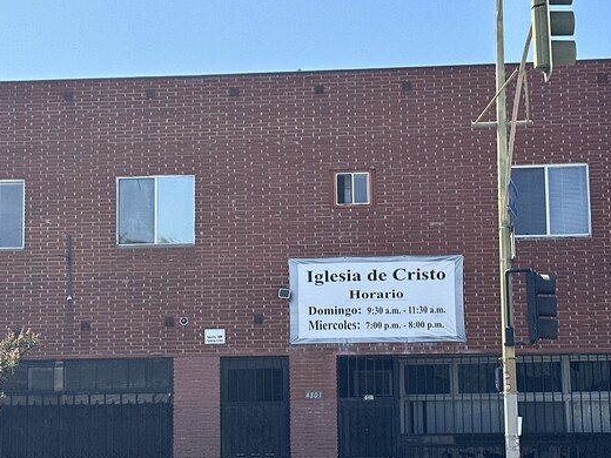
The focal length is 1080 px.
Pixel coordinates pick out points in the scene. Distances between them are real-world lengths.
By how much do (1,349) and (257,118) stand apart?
19.2 feet

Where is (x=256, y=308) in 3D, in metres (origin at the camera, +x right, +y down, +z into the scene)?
(-0.81, 1.32, 17.89)

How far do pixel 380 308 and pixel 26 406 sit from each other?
6155mm

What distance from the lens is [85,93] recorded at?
1857 centimetres

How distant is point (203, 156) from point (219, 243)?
152 centimetres

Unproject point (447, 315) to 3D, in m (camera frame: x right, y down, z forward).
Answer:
(2.31, 1.41, 17.66)

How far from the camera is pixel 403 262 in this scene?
1782cm

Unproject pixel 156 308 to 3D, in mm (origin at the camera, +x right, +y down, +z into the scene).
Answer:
(-2495, 1331, 17984)

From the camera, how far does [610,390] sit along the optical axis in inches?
699

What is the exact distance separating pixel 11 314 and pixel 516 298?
8463 millimetres

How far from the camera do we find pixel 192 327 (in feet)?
58.7

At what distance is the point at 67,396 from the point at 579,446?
848cm

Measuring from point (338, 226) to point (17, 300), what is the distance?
560 cm

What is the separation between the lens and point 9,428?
17.8m

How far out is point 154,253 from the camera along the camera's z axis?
716 inches

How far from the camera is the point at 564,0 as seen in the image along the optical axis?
1040cm

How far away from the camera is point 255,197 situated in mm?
18259

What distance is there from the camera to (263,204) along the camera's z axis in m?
18.2
